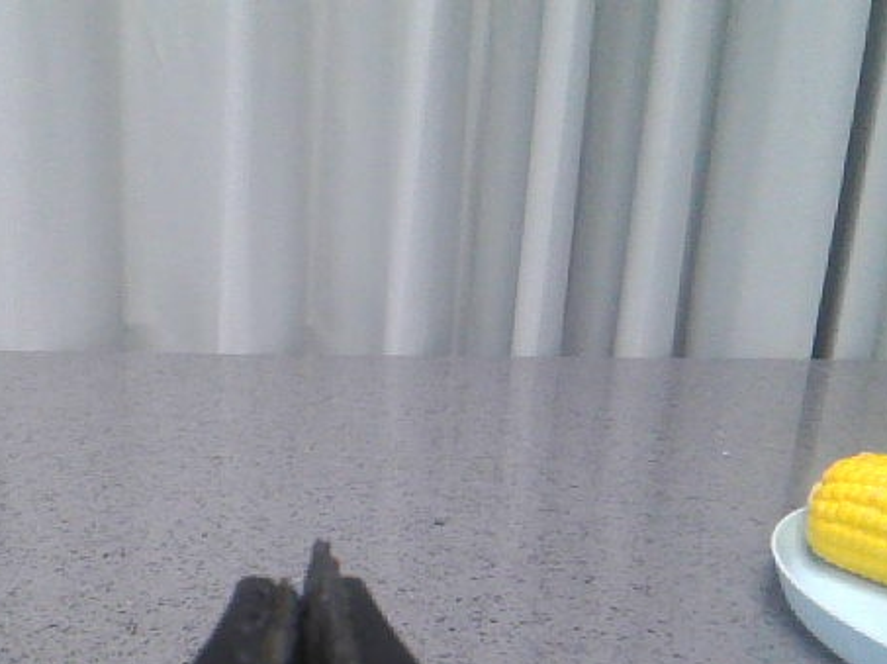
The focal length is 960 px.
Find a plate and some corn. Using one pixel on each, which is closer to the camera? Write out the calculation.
Plate: at (854, 631), depth ~ 30.6 cm
Corn: at (872, 500), depth ~ 36.6 cm
Compare the depths: 30.6 < 36.6
Answer: plate
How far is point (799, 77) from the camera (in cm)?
72.4
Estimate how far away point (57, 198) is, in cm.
72.2
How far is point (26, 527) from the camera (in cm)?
41.9
